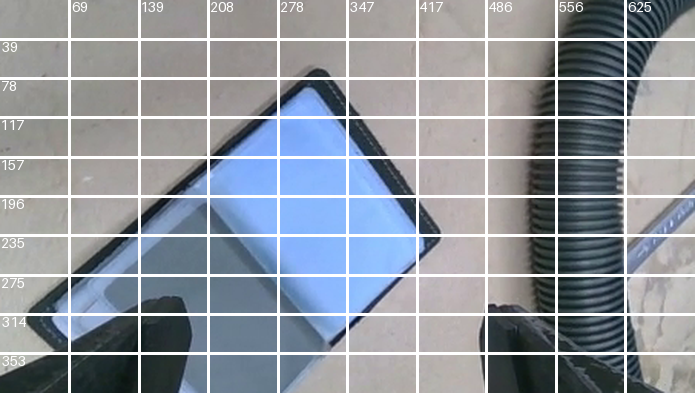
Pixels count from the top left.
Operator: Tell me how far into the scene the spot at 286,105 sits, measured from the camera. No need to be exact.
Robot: 29 cm from the camera.
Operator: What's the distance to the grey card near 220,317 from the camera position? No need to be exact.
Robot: Around 28 cm.
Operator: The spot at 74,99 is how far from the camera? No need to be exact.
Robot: 26 cm, roughly.
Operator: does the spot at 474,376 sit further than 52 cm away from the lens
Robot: no
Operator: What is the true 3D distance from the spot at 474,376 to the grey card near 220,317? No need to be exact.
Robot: About 15 cm.
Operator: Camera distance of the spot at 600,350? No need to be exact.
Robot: The depth is 33 cm.
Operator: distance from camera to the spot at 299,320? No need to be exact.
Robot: It's about 30 cm away.
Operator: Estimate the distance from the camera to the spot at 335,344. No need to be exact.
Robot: I'd say 32 cm.
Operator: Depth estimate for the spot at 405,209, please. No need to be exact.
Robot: Around 32 cm.
